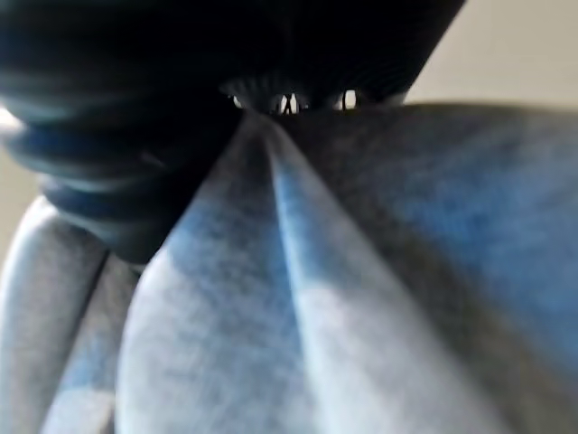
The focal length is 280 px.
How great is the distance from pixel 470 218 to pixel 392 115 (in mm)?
31

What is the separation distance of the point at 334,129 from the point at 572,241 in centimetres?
5.4

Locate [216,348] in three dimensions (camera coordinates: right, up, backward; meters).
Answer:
(-0.012, -0.023, -0.056)

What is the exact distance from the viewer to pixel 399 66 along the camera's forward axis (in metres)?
0.064

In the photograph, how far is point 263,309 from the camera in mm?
58

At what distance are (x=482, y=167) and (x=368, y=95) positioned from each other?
1.24 inches

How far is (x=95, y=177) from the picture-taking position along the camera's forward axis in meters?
0.049

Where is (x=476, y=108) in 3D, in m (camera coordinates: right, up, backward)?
(0.049, 0.030, -0.069)

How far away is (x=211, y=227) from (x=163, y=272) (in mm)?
14

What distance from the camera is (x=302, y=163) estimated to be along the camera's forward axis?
66mm

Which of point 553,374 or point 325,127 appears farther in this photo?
point 325,127

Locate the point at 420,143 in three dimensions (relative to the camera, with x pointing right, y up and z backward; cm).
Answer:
(3.5, 2.1, -6.9)

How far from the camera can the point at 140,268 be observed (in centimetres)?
6.9

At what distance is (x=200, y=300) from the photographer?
0.194ft

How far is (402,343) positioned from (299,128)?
0.176ft

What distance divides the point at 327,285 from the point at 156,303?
35 mm

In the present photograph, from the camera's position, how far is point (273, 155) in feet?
0.214

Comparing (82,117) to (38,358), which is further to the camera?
(38,358)

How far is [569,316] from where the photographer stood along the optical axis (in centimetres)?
5.2

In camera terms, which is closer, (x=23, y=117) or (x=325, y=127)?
(x=23, y=117)

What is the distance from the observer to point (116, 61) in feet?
0.125
